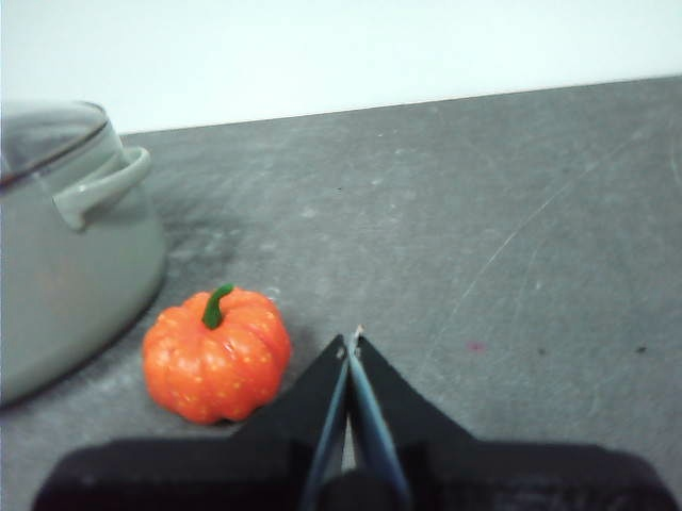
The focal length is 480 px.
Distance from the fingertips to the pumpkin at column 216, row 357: 0.141 metres.
